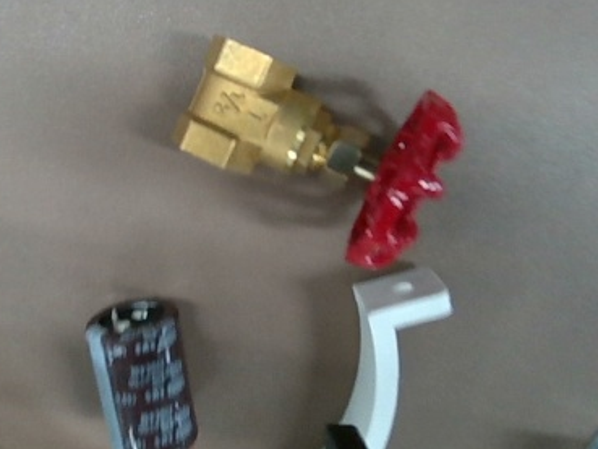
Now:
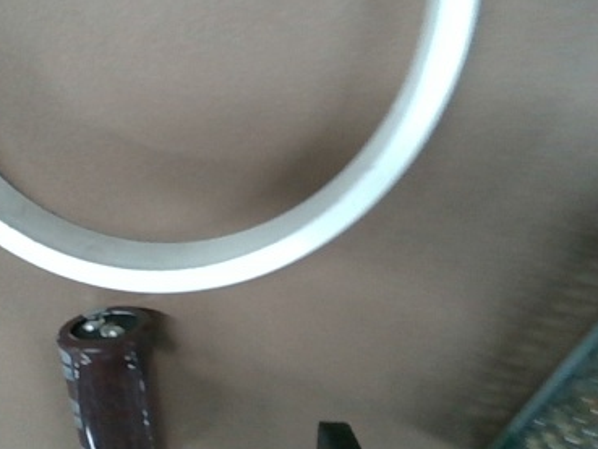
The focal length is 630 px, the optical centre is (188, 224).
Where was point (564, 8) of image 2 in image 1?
[460, 356]
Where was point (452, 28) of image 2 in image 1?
[384, 399]
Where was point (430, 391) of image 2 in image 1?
out of view
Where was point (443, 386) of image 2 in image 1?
out of view
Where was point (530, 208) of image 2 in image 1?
out of view
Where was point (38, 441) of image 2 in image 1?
out of view
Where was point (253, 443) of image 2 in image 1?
out of view
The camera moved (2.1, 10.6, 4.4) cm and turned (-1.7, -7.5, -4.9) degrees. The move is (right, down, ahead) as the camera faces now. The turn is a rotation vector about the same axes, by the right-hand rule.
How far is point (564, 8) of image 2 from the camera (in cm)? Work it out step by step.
Match in image 1: (460, 356)
Lens distortion: small
Corrected for the turn = (460, 356) rotated by (1.7, 7.5, 4.9) degrees = (549, 373)
Shift in y = 373 - 8 = 365 px
Pixels from centre = 373 - 224 = 149 px
Depth = (focal length · move down - pixels from centre · move ahead) / shift = (630 · 10.6 - 149 · 4.4) / 365 = (6678 - 655.6) / 365 = 6022.4 / 365 = 16.5 cm
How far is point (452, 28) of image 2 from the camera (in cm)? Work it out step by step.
Match in image 1: (384, 399)
Lens distortion: small
Corrected for the turn = (384, 399) rotated by (1.7, 7.5, 4.9) degrees = (461, 407)
Shift in y = 407 - 28 = 379 px
Pixels from centre = 407 - 224 = 183 px
Depth = (focal length · move down - pixels from centre · move ahead) / shift = (630 · 10.6 - 183 · 4.4) / 379 = (6678 - 805.2) / 379 = 5872.8 / 379 = 15.5 cm
